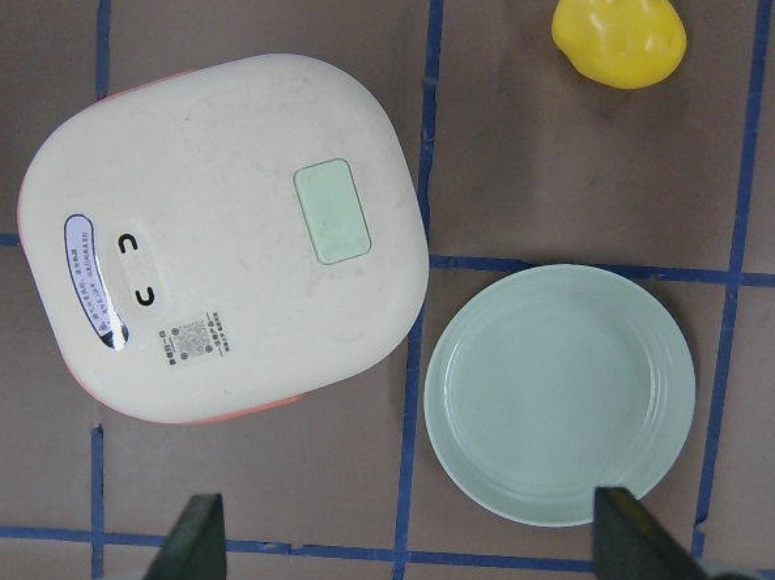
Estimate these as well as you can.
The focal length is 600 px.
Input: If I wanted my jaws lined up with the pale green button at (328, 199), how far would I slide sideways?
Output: Left 1.0 inches.
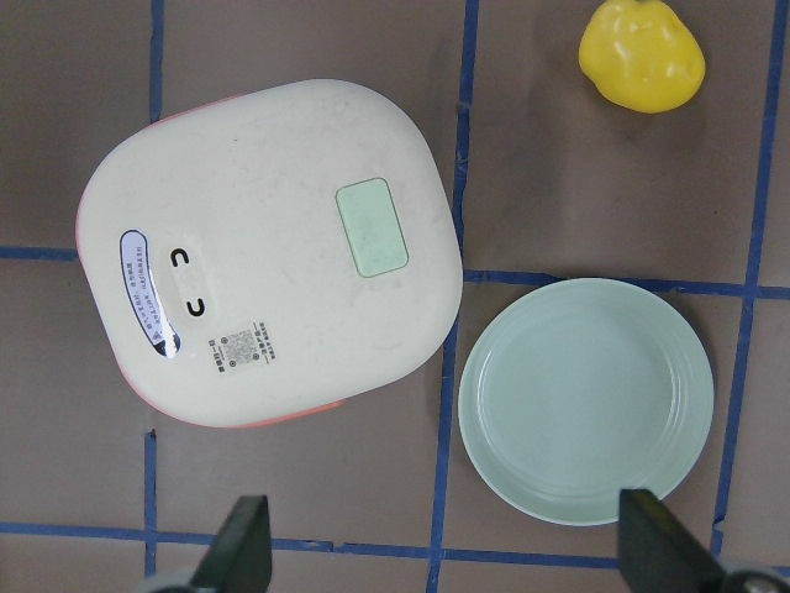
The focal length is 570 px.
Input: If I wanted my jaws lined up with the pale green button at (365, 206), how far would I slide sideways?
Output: Left 1.1 inches.
